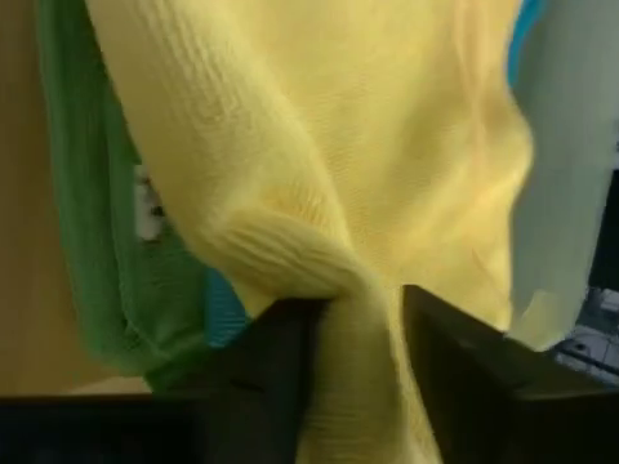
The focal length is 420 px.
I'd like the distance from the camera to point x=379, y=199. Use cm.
15.6 centimeters

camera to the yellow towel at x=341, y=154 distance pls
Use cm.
14.2 centimeters

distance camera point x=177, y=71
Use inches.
3.2 inches

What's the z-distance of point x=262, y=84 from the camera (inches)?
3.7 inches

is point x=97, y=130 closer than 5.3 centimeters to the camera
No

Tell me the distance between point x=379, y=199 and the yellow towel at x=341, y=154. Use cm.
2.5 centimeters

